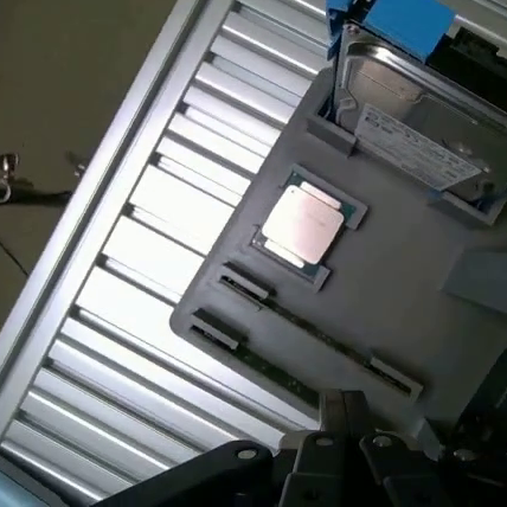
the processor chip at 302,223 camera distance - 0.295 metres.
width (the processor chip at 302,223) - 0.043 metres.
